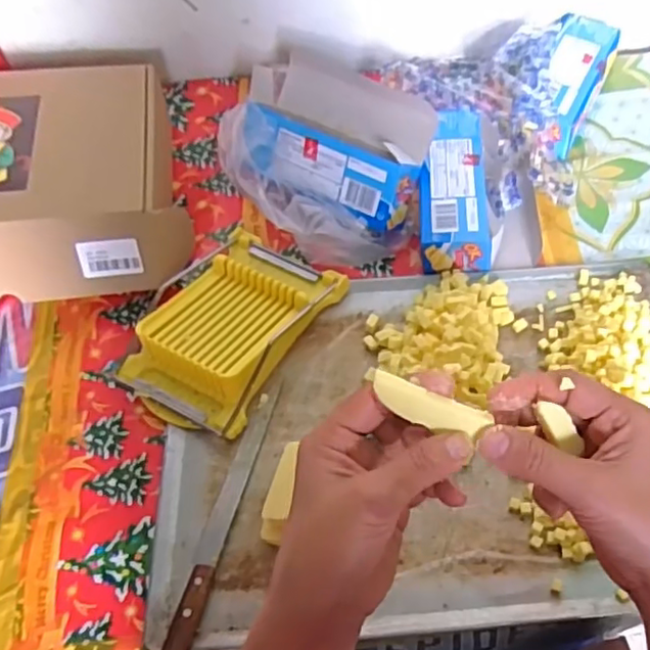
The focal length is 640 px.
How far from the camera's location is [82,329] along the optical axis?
648 millimetres

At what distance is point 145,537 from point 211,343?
166 millimetres

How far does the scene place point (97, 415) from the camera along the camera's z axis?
1.944 feet

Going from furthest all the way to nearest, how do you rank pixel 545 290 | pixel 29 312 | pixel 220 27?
pixel 220 27 > pixel 29 312 > pixel 545 290

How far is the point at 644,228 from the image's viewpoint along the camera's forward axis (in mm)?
620

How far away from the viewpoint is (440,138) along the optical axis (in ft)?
2.185

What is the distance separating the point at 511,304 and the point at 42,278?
1.386 ft

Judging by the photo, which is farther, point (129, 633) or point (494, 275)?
point (494, 275)

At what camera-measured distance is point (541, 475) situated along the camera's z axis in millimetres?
287

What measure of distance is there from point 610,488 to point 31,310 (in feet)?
1.871

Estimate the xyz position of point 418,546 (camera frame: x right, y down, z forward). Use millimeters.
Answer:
(75, 176, 481)

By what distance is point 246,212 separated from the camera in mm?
707

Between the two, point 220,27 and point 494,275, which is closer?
point 494,275

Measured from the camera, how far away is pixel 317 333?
1.999 ft

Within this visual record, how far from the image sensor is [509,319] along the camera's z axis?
582 millimetres

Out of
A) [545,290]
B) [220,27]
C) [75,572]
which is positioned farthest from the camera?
[220,27]

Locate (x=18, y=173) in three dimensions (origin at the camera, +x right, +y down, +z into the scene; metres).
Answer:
(-0.262, -0.128, 0.652)

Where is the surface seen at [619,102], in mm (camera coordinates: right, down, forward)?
(342, -254, 718)

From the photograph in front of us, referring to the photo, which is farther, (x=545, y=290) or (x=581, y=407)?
(x=545, y=290)

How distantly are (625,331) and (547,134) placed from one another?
235mm

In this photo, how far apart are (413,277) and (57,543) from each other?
0.382 m

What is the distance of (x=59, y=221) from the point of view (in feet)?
2.033

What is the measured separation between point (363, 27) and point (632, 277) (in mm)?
423
